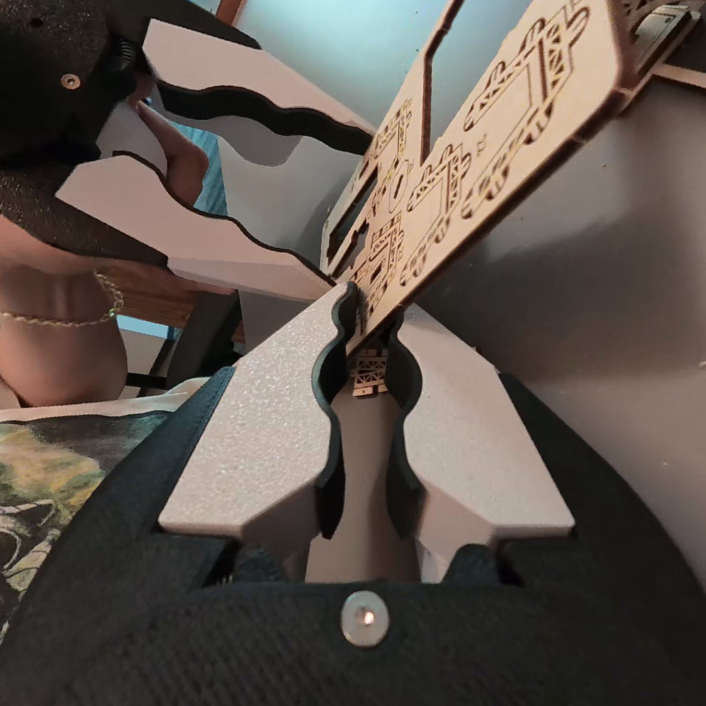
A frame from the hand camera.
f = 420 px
[request] At what distance from the camera does the spot at pixel (666, 665) appear?
[reply] 5.1 centimeters
[request] Looking at this photo, what's the depth of the sheet @ (505, 95)?
[reply] 7.2 centimeters
[request] How far is the spot at pixel (18, 142) from me, looking through this camera?
[reply] 13.4 centimeters
[request] Find the distance between the spot at pixel (508, 94) and the camera.
[reply] 7.1 centimeters
[request] Please tell me the depth of the spot at pixel (585, 314) as seen from the camera.
[reply] 10.6 centimeters
[request] How much distance lies between the spot at pixel (287, 183) and the sheet @ (505, 95), point to point?
[reply] 23.8 centimeters
[request] Going by depth from the camera, is the spot at pixel (287, 183) the nearer one relative to the spot at pixel (254, 106)?
[reply] no
